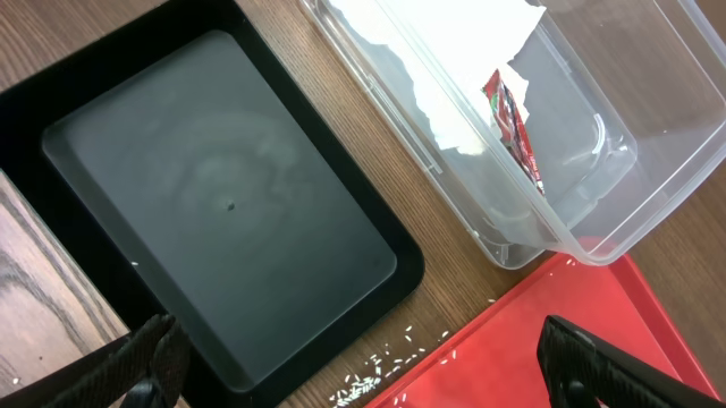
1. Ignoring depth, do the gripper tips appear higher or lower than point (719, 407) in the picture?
higher
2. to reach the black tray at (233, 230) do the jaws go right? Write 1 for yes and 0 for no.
0
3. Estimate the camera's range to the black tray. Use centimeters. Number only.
28.8
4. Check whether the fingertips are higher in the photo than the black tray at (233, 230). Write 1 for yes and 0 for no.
0
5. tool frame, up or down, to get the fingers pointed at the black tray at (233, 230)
down
